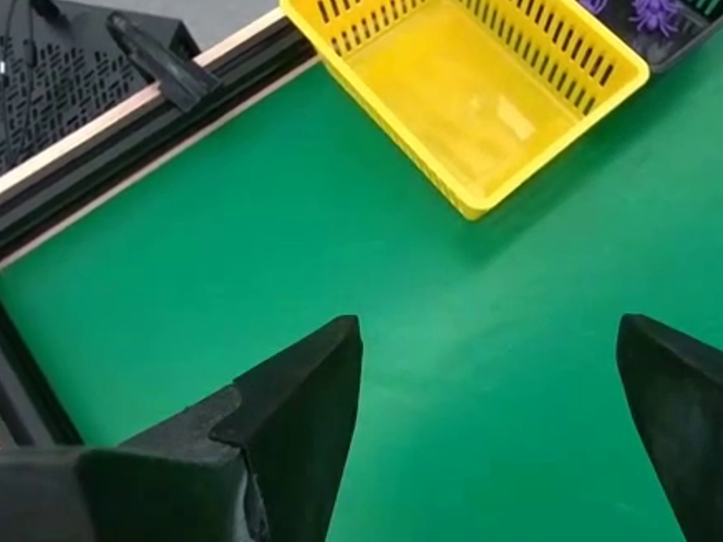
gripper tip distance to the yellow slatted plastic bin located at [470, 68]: 9 in
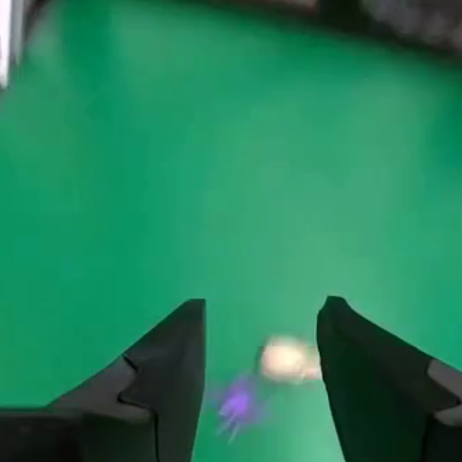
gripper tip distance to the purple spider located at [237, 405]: 5 in
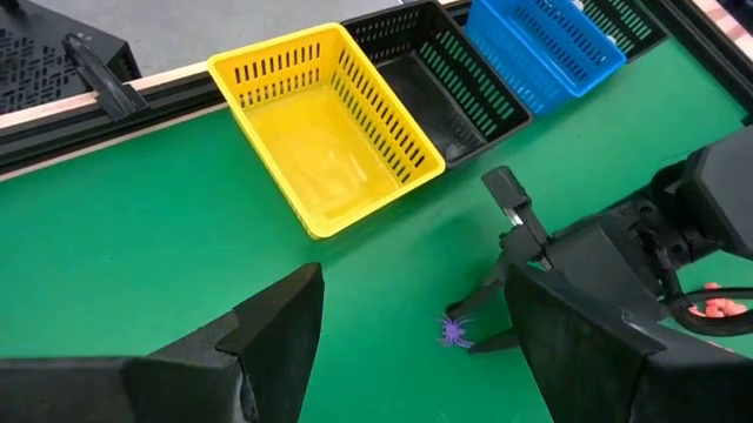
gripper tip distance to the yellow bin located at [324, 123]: 10 in
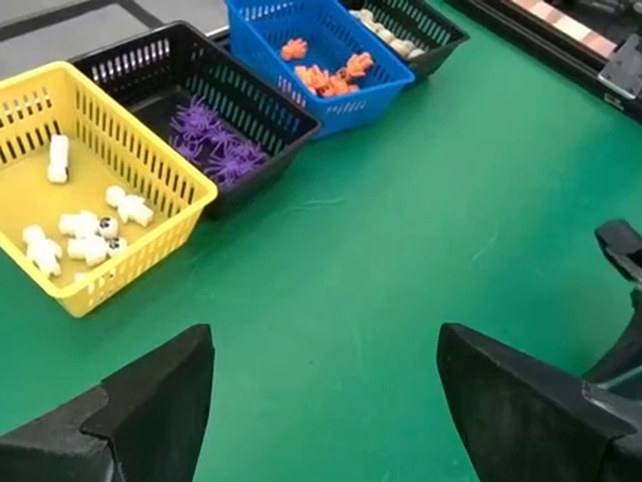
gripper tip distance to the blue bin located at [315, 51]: 17 in
